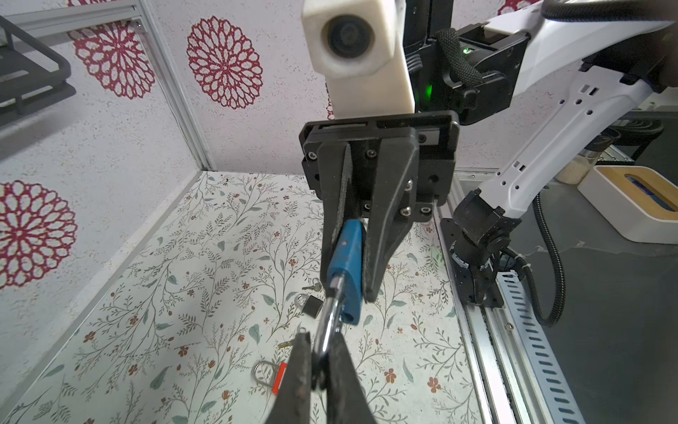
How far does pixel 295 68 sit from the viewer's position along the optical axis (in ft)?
2.014

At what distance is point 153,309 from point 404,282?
501mm

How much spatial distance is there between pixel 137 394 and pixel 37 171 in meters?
0.408

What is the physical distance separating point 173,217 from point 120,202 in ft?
0.386

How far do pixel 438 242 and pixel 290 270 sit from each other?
335 mm

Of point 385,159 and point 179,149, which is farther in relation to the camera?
point 179,149

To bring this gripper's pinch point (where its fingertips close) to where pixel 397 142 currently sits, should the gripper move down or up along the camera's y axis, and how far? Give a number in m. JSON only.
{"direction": "up", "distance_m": 0.086}

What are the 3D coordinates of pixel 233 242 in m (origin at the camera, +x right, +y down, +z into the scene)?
(-0.205, 0.074, 0.576)

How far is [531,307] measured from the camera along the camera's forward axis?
0.423 m

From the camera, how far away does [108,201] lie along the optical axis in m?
0.554

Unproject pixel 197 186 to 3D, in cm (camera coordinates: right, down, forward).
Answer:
(-37.7, -6.9, 74.4)

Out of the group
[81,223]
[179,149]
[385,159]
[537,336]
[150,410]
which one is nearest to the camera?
[385,159]

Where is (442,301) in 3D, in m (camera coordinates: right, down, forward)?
(0.230, 0.160, 0.441)

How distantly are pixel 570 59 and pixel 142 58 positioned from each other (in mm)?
823

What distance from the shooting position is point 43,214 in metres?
0.440

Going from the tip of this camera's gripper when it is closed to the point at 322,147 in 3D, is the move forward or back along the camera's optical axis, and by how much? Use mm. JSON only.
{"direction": "forward", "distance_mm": 55}

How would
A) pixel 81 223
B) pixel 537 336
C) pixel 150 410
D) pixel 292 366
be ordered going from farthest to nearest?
pixel 81 223
pixel 537 336
pixel 150 410
pixel 292 366

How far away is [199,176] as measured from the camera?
2.594 ft

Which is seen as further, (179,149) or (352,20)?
(179,149)

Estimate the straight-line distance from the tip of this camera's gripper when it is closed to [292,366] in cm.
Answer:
2.3

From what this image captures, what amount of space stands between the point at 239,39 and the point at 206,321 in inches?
23.97

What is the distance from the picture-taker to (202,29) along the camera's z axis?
0.590m

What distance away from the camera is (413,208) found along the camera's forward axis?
15.4 cm

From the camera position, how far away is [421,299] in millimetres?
447

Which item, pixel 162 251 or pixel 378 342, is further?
pixel 162 251

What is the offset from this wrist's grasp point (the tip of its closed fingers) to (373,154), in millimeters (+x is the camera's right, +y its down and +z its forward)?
(35, -83, 54)

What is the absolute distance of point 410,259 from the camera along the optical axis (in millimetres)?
510
